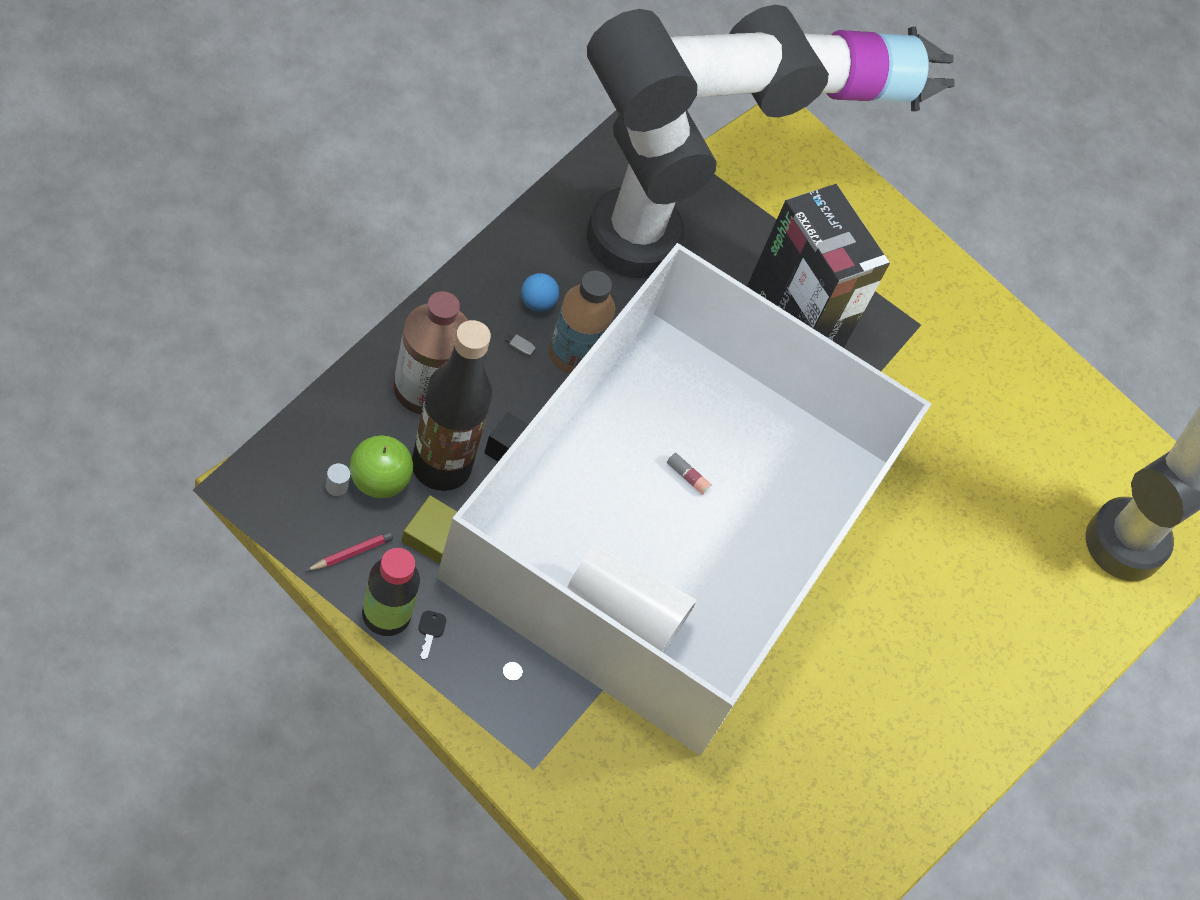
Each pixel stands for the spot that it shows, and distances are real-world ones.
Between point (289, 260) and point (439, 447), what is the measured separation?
1375 mm

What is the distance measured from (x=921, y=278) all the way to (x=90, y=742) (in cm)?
131.2

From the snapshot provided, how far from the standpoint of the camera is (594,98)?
3.40m

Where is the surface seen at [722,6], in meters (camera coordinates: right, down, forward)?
(0.228, -0.824, 3.579)

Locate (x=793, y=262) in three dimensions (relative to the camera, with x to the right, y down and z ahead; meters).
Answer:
(0.197, -0.191, 1.962)

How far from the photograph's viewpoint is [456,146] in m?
3.29

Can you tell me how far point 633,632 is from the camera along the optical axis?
5.878ft

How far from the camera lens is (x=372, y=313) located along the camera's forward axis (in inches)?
121.45

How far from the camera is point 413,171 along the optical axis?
127.76 inches

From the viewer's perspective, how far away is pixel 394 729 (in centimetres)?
273.5

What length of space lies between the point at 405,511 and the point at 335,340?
1.23 meters

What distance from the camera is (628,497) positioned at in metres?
1.91

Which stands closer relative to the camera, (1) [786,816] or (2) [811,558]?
(1) [786,816]

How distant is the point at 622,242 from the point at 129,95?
1.48 m

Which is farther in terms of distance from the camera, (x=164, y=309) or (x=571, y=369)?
(x=164, y=309)

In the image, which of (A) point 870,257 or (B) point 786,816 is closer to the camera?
(B) point 786,816

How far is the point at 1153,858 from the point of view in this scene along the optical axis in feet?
9.39
